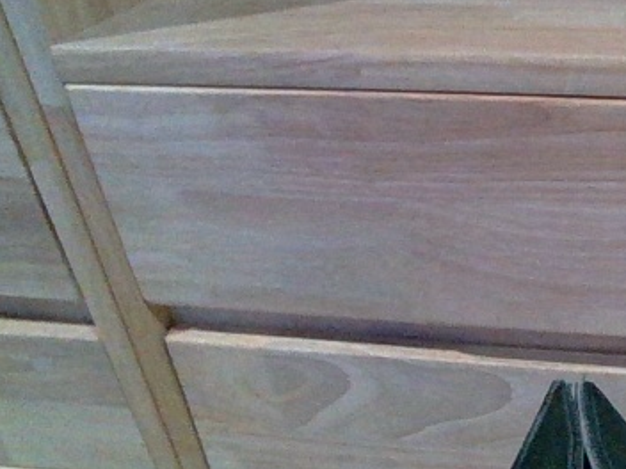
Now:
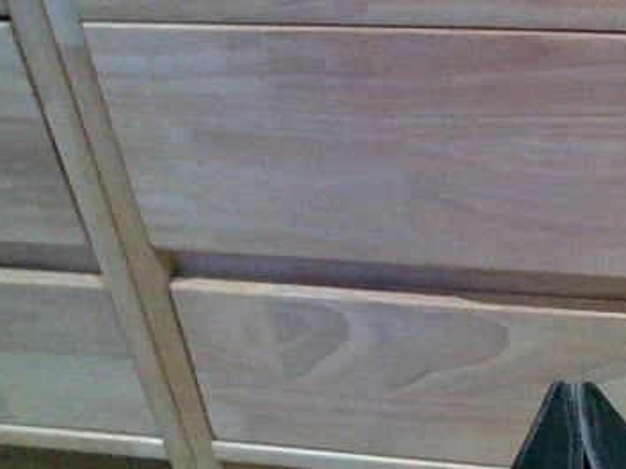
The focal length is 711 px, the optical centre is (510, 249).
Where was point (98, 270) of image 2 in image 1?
[91, 323]
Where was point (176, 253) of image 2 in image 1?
[171, 307]
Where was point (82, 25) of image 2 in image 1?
[66, 87]
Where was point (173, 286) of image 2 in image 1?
[168, 339]
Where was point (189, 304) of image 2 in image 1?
[185, 356]
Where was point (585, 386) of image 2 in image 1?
on the gripper
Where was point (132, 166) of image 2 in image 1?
[122, 224]
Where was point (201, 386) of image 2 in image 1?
[200, 433]
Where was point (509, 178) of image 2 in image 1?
[510, 241]
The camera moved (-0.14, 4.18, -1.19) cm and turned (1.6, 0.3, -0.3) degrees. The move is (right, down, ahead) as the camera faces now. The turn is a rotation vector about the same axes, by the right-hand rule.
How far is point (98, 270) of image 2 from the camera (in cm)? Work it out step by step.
Match in image 1: (91, 323)
Lens distortion: small
With the camera's turn undone = (91, 323) rotated by (-1.6, -0.3, 0.3) degrees = (84, 341)
Disparity in y = 341 - 270 = 71 px
Pixels from centre = 341 - 249 = 92 px
Depth = (focal length * move down - pixels from centre * move ahead) / disparity = (711 * 4.18 - 92 * (-1.19)) / 71 = (2971.98 - (-109.48)) / 71 = 3081.46 / 71 = 43.4 cm
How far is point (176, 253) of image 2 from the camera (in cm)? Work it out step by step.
Match in image 1: (171, 307)
Lens distortion: small
With the camera's turn undone = (171, 307) rotated by (-1.6, -0.3, 0.3) degrees = (165, 325)
Disparity in y = 325 - 253 = 72 px
Pixels from centre = 325 - 249 = 76 px
Depth = (focal length * move down - pixels from centre * move ahead) / disparity = (711 * 4.18 - 76 * (-1.19)) / 72 = (2971.98 - (-90.44)) / 72 = 3062.42 / 72 = 42.5 cm
